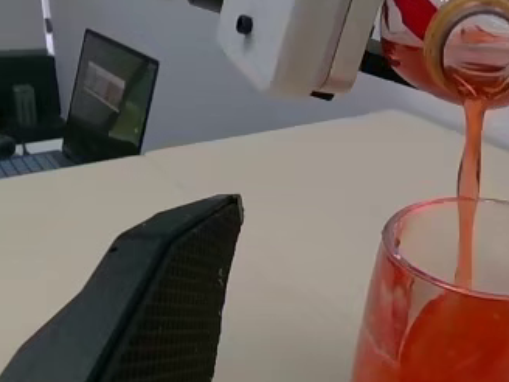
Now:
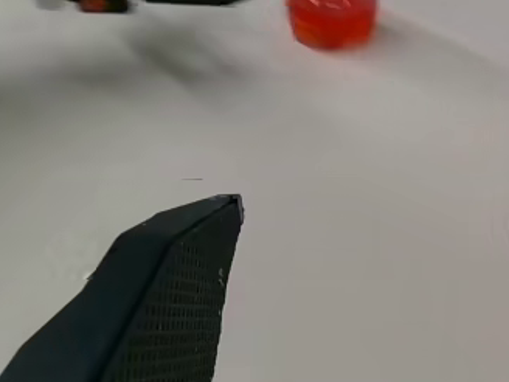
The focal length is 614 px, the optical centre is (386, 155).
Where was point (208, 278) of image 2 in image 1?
on the gripper
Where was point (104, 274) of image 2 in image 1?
on the gripper
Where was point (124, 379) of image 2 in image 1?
on the gripper
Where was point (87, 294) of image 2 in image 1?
on the gripper
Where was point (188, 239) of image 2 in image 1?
on the gripper
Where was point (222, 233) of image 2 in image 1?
on the gripper
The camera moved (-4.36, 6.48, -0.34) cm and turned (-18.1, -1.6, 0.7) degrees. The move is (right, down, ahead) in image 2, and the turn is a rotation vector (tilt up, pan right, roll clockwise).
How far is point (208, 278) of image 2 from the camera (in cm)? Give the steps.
Same point in image 1: it moves with the camera, so can't triangulate
Depth by eye ≈ 8.6 cm
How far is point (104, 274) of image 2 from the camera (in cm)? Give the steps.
Same point in image 1: it moves with the camera, so can't triangulate
Depth by eye ≈ 7.1 cm
